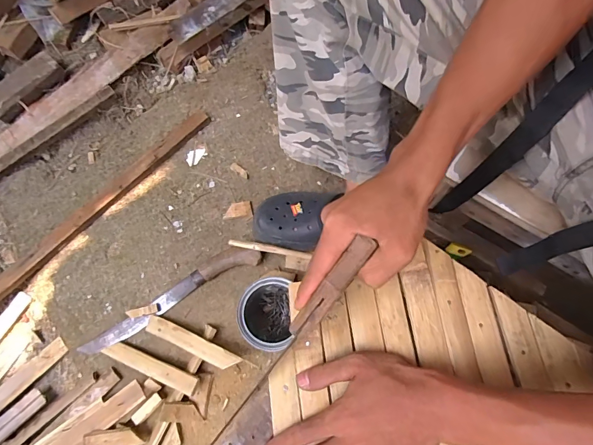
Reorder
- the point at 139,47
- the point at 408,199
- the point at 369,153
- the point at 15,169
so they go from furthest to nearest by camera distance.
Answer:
the point at 139,47 → the point at 15,169 → the point at 369,153 → the point at 408,199

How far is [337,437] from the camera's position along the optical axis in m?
0.34

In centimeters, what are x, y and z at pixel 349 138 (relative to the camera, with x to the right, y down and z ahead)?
(7.6, -12.1, 53.3)

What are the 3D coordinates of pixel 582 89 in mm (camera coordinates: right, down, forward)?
(266, -124, 347)

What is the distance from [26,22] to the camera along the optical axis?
811 millimetres

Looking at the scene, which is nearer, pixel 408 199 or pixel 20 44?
pixel 408 199

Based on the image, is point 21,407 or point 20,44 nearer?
point 21,407

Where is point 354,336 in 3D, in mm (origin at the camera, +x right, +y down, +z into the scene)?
(60, 118, 385)

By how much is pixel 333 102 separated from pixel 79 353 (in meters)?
0.61

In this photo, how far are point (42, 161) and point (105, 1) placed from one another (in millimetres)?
397

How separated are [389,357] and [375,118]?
31.8 cm

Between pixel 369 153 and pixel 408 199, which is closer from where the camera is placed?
pixel 408 199

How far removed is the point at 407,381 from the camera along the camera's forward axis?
329 mm

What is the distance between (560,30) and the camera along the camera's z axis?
28.5 cm

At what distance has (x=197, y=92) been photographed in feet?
2.75

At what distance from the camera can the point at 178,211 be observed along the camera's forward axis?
74.1cm

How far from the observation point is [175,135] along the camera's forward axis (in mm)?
774

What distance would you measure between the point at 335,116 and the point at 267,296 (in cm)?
33.2

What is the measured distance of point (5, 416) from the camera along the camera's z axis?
2.048 ft

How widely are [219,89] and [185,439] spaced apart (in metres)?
0.70

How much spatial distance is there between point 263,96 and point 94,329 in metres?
0.59

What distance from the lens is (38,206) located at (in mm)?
748

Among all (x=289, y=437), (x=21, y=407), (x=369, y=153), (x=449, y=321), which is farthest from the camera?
(x=21, y=407)
